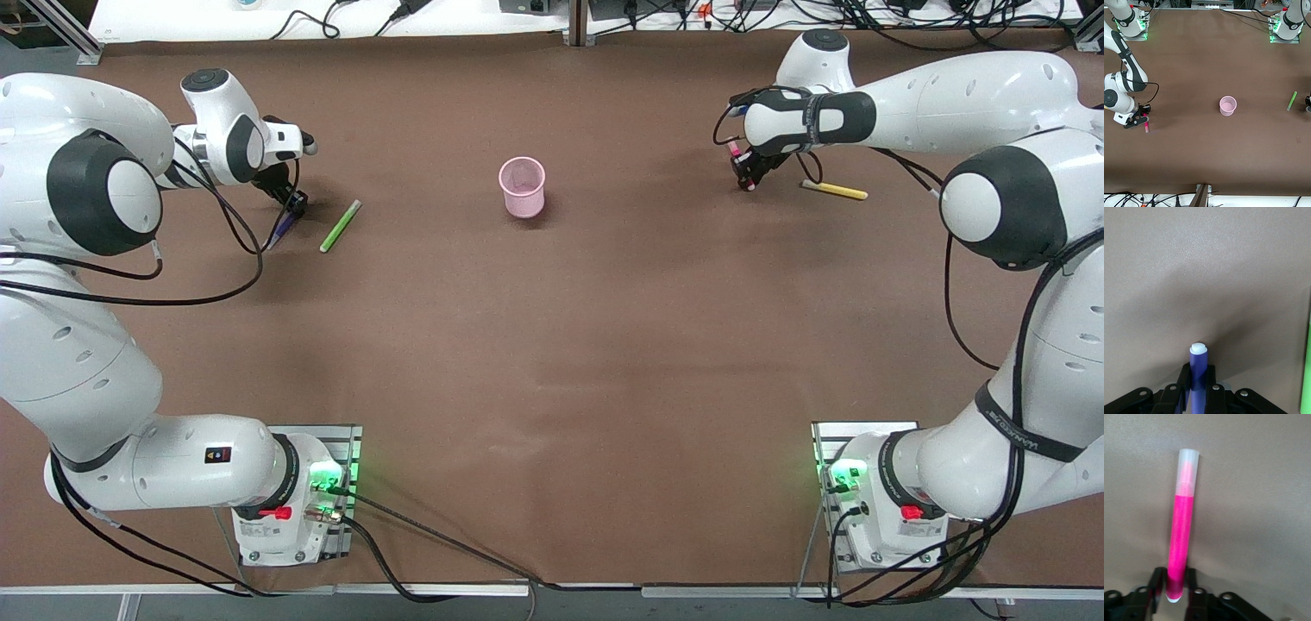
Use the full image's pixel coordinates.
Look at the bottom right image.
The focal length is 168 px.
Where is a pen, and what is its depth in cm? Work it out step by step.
Position in the image: (1181, 530)
Edge pixels: (1173, 602), (1189, 449)
Span in pixels = sqrt((1189 - 1173)^2 + (602 - 449)^2) = 154 px
Physical span: about 13.2 cm
Depth = focal length * physical span / span in pixels = 168 * 13.2 / 154 = 14.4 cm
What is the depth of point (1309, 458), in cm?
13.0
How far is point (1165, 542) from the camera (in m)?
0.152
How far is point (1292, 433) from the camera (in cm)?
12.7
